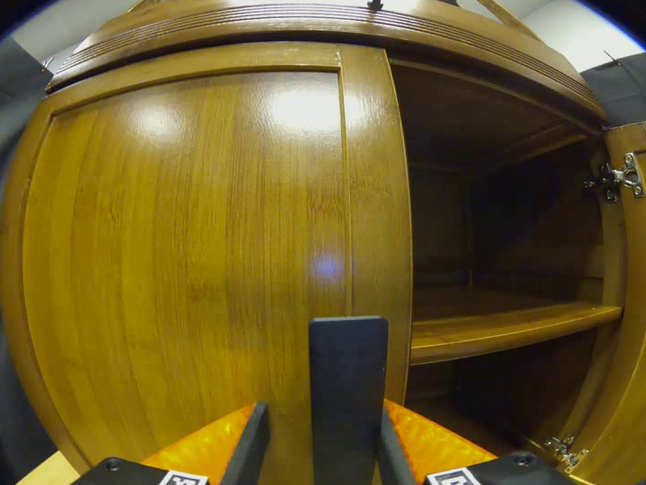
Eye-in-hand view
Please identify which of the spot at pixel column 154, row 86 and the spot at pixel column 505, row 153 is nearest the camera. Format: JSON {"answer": "spot at pixel column 154, row 86"}
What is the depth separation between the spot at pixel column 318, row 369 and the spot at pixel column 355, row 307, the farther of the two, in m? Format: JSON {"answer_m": 0.034}
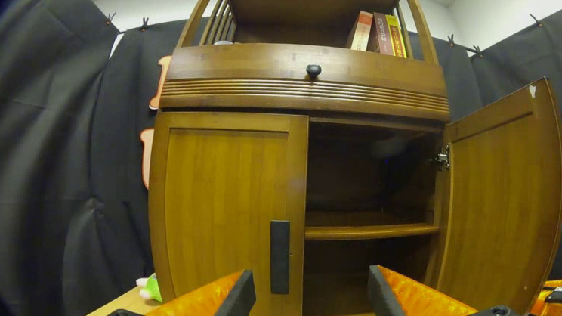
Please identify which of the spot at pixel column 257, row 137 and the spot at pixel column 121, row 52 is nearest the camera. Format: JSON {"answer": "spot at pixel column 257, row 137"}
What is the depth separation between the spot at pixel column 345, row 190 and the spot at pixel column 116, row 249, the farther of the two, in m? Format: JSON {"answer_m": 0.120}
